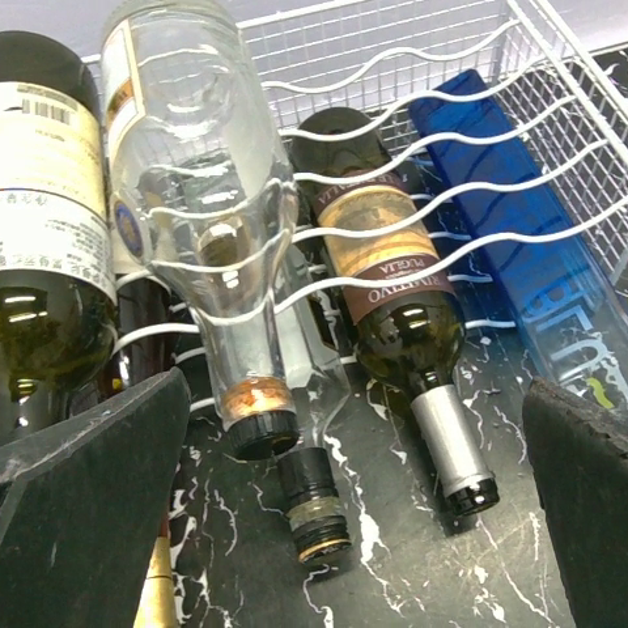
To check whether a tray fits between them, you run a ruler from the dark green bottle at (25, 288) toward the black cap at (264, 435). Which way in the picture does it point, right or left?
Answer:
Right.
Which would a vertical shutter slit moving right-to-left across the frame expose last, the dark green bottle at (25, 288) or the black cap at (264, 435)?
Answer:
The dark green bottle.
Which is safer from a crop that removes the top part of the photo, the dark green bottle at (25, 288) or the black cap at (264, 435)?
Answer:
The black cap.
